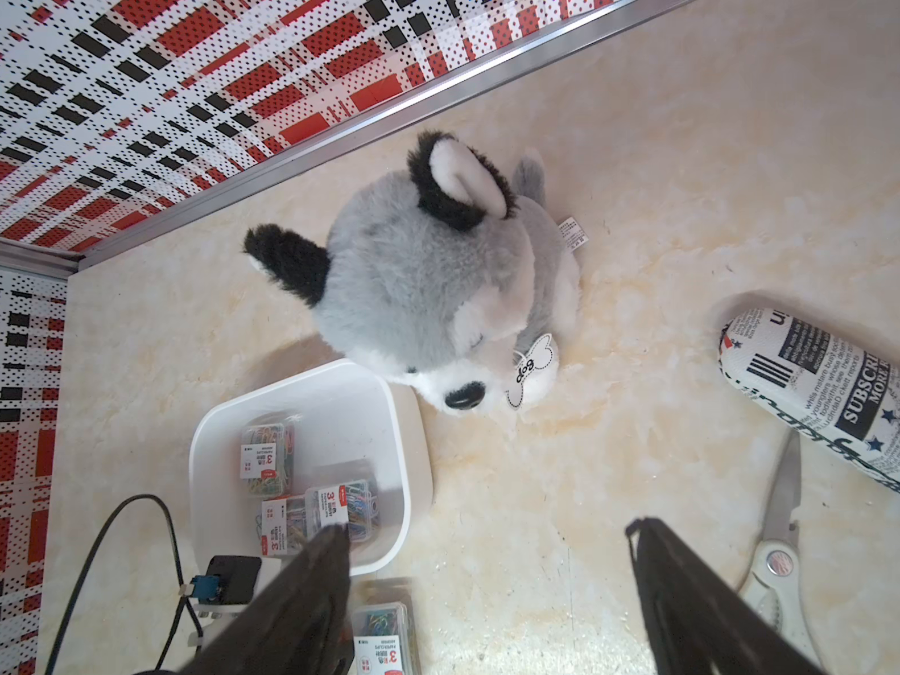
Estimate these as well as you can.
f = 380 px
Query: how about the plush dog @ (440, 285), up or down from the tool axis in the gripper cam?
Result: Camera frame says up.
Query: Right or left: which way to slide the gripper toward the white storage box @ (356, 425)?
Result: Left, that's it.
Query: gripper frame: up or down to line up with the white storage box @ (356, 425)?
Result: Go down.
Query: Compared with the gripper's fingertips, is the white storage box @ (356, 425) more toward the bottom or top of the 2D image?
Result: The white storage box @ (356, 425) is nearer the top of the 2D image than the gripper's fingertips.
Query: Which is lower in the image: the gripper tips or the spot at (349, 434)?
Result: The gripper tips are lower in the image.
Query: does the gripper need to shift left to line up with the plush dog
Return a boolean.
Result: True
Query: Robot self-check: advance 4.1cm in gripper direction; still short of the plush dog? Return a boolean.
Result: True
